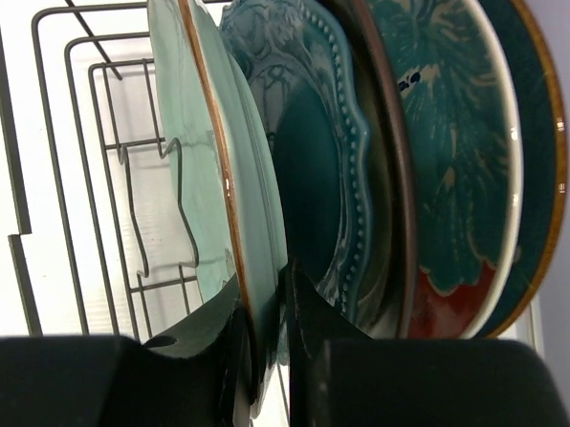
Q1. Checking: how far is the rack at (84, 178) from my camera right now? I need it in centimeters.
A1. 29.4 centimeters

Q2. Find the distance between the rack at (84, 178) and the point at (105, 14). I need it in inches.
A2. 5.3 inches

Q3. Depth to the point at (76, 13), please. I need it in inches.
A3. 9.2 inches

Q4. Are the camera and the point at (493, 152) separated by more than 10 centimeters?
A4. yes

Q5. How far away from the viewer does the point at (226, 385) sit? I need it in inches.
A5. 2.9 inches

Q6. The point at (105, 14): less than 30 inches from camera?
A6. yes

